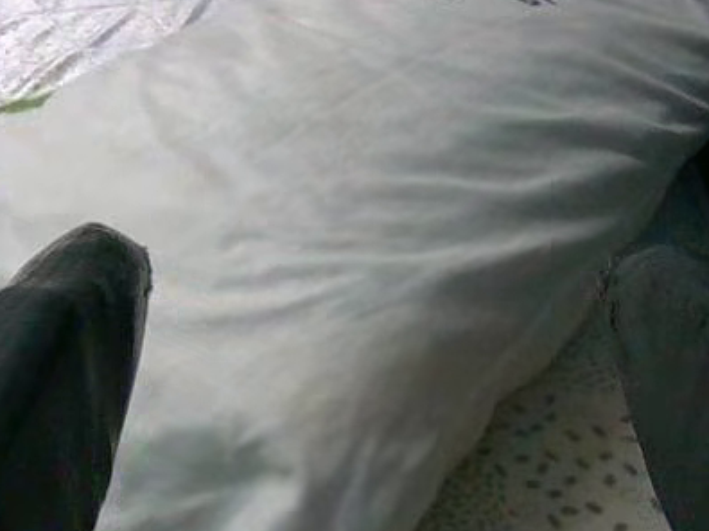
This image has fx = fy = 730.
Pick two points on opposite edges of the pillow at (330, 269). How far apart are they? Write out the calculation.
Physical size ≈ 26.9 cm
Endpoints: (85, 77), (496, 399)
Size in the image = √((496 − 85)² + (399 − 77)²) = 522 px
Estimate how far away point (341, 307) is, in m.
0.274
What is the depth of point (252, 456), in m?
0.250
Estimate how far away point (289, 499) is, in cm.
24.4
